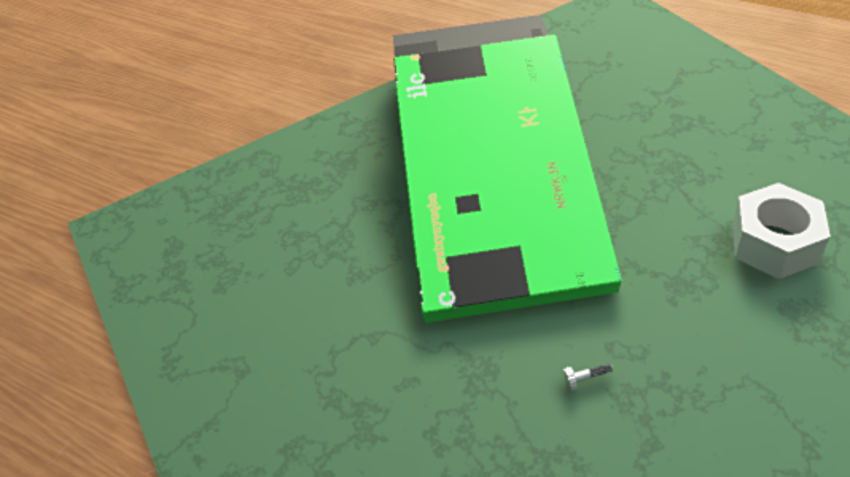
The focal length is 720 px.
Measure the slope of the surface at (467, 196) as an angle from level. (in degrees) approx. 13 deg
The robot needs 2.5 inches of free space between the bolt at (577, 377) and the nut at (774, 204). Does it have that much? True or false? true
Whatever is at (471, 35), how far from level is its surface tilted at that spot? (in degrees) approx. 0 deg
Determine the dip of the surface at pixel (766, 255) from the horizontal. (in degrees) approx. 90 deg
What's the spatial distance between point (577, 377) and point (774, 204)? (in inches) approx. 5.3 inches
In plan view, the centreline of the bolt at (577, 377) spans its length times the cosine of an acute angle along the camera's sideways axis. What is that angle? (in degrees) approx. 12 deg
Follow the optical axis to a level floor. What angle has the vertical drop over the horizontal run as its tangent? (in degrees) approx. 48 deg
